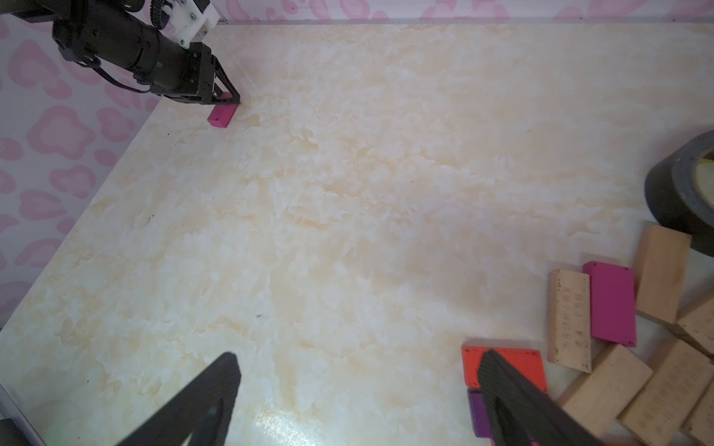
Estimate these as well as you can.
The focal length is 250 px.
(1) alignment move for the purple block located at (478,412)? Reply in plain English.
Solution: Roughly 4.0 inches to the right and 5.3 inches down.
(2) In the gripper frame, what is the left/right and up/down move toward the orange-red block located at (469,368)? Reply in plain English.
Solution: The alignment correction needed for the orange-red block located at (469,368) in the end effector's frame is 3.9 inches to the right and 4.6 inches down.
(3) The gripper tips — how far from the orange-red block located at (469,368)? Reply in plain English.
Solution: 6.9 inches from the fingertips.
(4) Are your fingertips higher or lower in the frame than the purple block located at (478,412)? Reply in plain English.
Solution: The fingertips are higher in the frame.
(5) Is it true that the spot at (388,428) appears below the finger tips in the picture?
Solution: Yes.
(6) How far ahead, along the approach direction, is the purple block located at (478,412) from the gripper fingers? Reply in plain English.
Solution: That'd be 2.3 inches.
